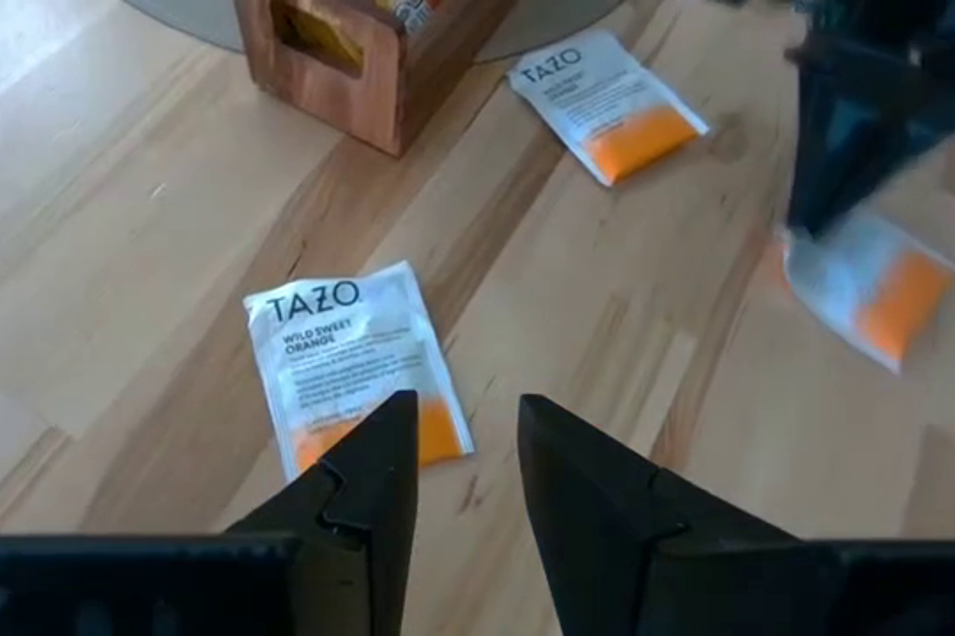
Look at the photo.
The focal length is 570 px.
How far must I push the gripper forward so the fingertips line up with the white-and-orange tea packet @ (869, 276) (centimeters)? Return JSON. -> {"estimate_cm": 14.8}
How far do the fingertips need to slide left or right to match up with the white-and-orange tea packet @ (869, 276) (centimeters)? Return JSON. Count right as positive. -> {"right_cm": 18.6}
